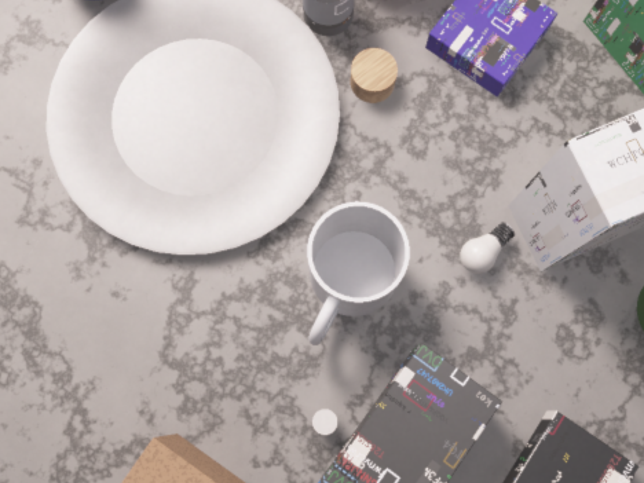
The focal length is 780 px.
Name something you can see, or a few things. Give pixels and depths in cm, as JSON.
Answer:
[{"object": "bulb", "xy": [485, 249], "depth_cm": 64.7}]

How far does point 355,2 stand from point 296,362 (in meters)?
0.336

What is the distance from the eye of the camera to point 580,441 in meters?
0.615

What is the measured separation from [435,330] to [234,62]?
0.300 meters

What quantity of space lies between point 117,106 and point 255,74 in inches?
4.99

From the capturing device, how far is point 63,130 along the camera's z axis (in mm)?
686

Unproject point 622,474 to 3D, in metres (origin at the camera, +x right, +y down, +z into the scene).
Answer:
(0.234, 0.181, 0.609)

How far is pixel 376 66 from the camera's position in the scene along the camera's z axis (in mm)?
683

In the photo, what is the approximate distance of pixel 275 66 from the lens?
0.705 meters

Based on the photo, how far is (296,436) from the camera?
0.644 m

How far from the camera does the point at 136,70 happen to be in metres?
0.708

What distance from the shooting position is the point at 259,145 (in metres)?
0.693

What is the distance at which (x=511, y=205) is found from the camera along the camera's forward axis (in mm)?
676

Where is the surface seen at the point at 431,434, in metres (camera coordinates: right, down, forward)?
(0.081, 0.143, 0.581)
